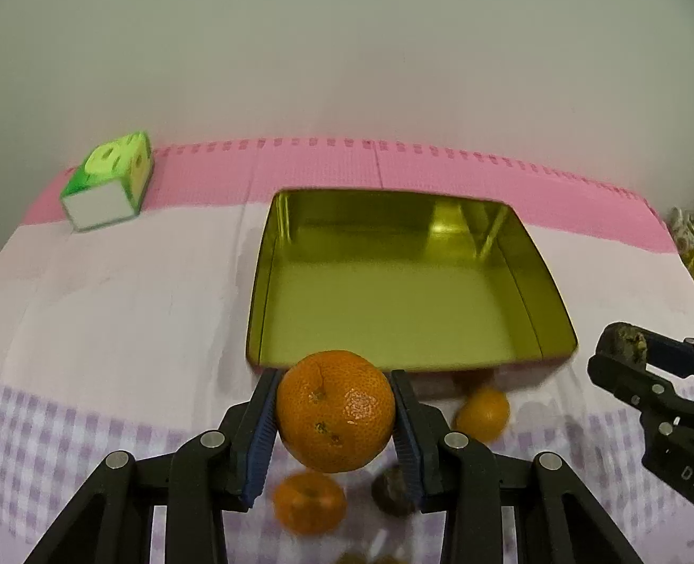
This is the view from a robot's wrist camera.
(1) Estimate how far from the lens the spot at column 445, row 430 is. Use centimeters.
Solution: about 8.1 centimeters
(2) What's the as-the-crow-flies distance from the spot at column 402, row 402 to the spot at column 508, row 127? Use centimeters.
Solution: about 49.2 centimeters
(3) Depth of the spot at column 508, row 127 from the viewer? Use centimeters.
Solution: about 42.5 centimeters
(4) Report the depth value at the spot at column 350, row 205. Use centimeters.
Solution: about 29.3 centimeters
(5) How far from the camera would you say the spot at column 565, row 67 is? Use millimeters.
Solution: about 333 millimeters
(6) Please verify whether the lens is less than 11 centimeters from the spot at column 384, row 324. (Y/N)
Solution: N
